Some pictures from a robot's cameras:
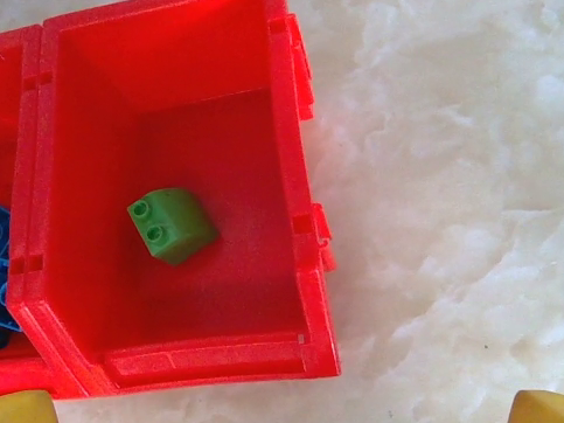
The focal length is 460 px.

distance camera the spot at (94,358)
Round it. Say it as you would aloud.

Eight inches.

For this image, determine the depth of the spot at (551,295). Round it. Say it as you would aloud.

Nine inches.

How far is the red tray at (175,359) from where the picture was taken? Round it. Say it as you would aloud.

Eight inches.

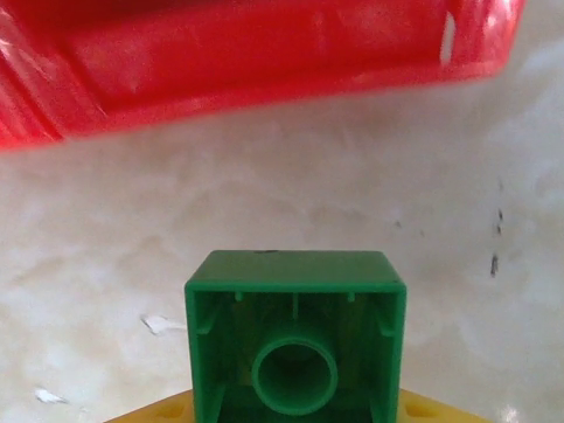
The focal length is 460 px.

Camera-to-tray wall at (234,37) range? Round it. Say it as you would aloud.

Four inches.

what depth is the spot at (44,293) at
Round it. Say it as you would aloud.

Six inches.

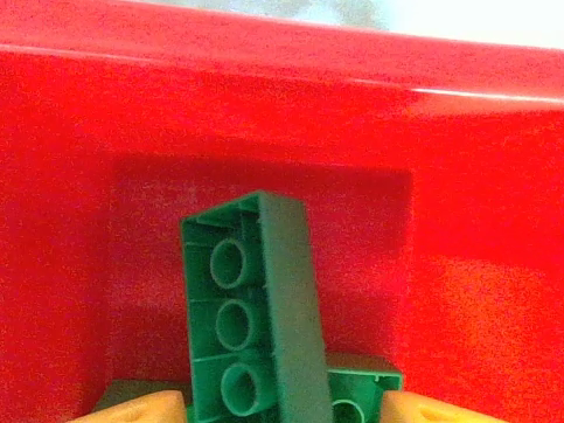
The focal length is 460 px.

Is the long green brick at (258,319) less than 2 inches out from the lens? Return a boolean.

False

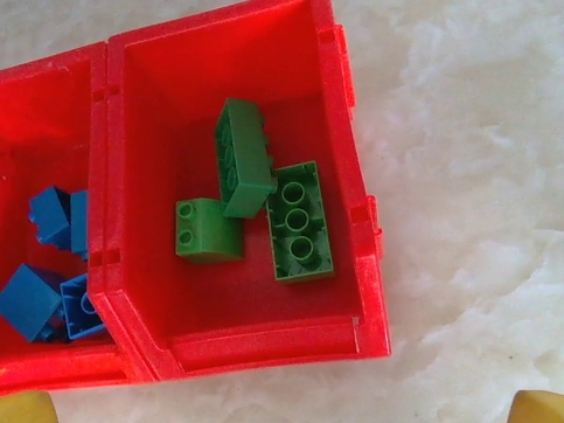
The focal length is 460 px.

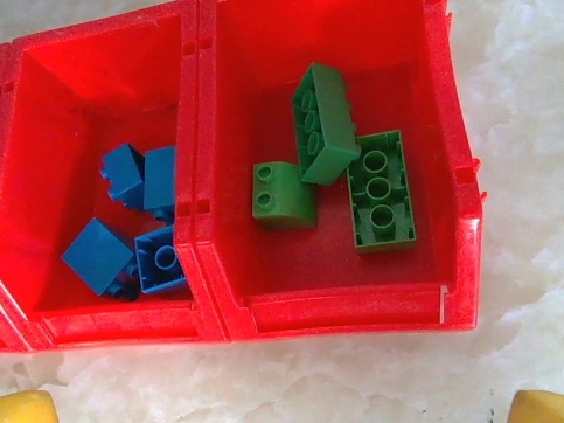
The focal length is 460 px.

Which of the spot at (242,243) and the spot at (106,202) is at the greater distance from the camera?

The spot at (106,202).

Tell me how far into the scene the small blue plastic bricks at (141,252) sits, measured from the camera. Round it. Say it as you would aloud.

Ten inches.

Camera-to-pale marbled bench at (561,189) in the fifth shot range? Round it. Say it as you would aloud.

Ten inches.

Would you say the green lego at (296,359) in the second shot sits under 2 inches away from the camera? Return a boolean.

False

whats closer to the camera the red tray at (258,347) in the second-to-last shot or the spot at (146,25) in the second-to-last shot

The red tray at (258,347) in the second-to-last shot.

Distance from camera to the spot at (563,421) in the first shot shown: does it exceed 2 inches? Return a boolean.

True

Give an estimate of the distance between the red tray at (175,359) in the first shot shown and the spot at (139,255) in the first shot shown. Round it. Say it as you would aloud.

Three inches.

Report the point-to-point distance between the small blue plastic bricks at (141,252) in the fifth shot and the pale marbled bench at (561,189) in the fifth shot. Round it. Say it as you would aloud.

Nine inches.

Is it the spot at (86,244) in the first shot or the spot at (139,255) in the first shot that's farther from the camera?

The spot at (139,255) in the first shot.

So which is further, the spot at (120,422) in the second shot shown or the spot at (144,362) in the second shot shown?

The spot at (144,362) in the second shot shown.

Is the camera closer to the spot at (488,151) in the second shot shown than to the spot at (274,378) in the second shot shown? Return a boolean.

False

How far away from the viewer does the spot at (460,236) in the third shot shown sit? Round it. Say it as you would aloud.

Five inches.

